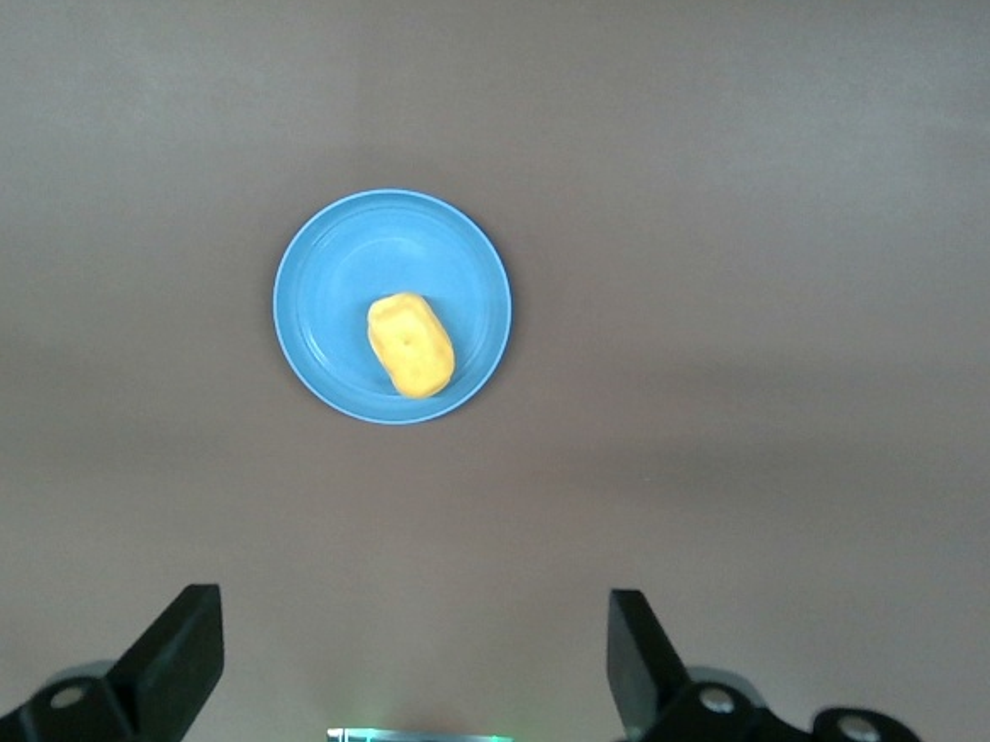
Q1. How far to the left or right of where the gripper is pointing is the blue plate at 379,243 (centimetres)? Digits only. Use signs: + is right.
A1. -5.7

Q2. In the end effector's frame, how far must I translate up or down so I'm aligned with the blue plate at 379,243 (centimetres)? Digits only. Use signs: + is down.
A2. -11.5

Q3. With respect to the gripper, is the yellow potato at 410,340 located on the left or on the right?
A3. left

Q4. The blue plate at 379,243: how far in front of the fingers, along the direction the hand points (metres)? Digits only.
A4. 0.407

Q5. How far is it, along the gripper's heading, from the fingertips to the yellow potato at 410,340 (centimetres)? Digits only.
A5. 37.2

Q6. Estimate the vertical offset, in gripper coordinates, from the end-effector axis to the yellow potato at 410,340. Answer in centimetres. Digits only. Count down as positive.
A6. -3.6

